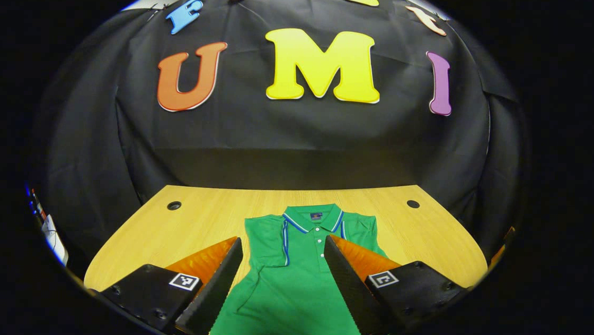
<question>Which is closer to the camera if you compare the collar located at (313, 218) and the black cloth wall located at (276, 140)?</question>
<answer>the collar</answer>
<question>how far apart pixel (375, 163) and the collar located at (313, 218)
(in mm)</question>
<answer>303 millimetres</answer>
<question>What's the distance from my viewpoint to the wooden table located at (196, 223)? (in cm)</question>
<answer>38.4 centimetres</answer>
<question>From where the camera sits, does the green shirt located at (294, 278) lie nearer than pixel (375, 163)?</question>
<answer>yep</answer>
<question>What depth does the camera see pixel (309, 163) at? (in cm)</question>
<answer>53.0 centimetres</answer>
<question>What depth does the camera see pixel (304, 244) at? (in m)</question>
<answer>0.342 metres</answer>
